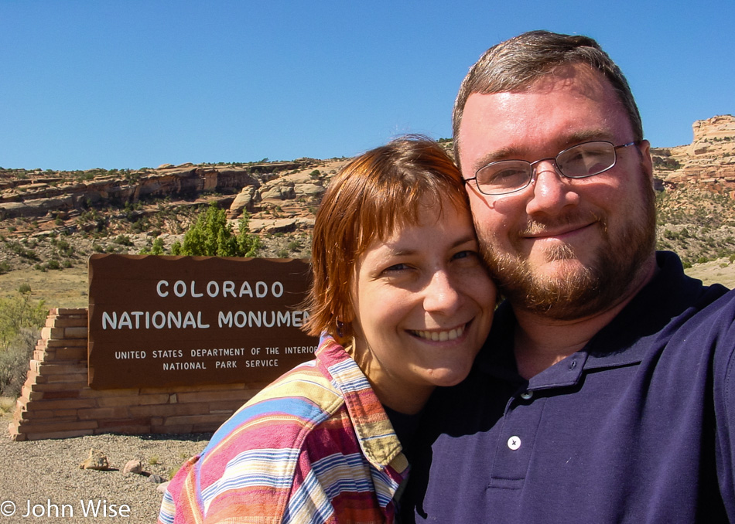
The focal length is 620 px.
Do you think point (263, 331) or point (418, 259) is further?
point (263, 331)

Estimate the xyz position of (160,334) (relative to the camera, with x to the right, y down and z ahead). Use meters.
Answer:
(-2.45, 0.86, 7.34)

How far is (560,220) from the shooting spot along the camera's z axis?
1680 millimetres

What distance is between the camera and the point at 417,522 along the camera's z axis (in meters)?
1.69

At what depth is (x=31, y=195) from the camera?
57062 millimetres

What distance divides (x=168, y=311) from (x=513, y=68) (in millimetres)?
6311

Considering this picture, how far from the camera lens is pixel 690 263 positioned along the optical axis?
33.3m

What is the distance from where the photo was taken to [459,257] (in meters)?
1.87

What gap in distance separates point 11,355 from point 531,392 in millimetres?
10620

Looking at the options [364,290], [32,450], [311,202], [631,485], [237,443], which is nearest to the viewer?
[631,485]

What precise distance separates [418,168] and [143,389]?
259 inches

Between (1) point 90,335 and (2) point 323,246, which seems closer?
(2) point 323,246

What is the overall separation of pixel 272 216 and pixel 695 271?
37.2 metres

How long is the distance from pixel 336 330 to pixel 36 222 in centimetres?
5724

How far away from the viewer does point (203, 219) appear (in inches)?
824

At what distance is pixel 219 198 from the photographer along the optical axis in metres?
64.8

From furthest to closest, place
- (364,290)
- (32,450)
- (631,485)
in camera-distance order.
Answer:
(32,450), (364,290), (631,485)

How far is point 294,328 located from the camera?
26.1 feet

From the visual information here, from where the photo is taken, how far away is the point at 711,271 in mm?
24828

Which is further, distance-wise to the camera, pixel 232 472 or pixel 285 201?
pixel 285 201

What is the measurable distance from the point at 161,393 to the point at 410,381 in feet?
21.0

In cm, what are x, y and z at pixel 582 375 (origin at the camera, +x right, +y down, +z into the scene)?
(54, 29, 156)

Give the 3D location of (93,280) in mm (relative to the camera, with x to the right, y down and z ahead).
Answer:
(-3165, 210, 7141)
